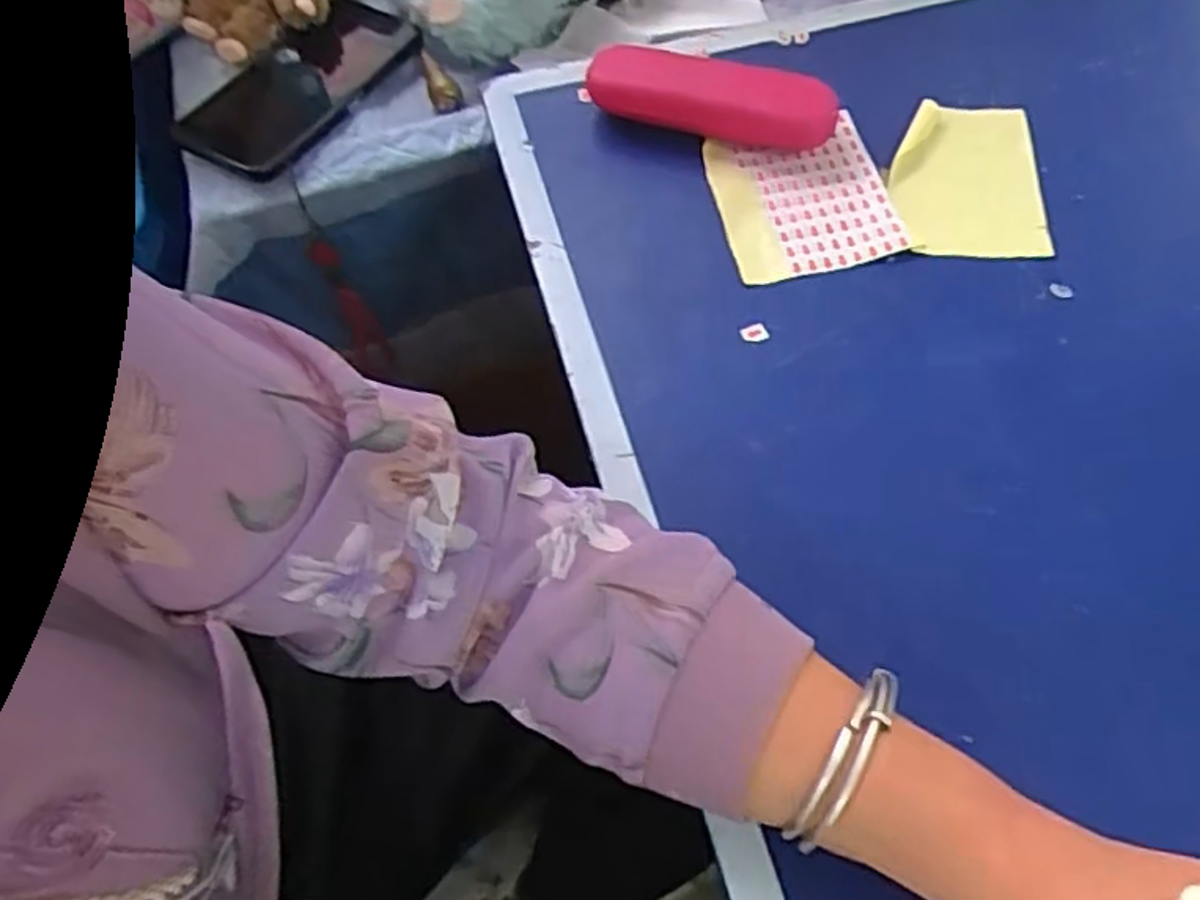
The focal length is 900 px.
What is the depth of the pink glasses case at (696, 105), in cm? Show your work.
Endpoints: (585, 75), (838, 121)
Real size ≈ 15.7 cm
Size in pixels = √((838 − 585)² + (121 − 75)²) = 257 px
Distance = focal length × real size ÷ size in pixels = 900 × 15.7 ÷ 257 = 55.0 cm
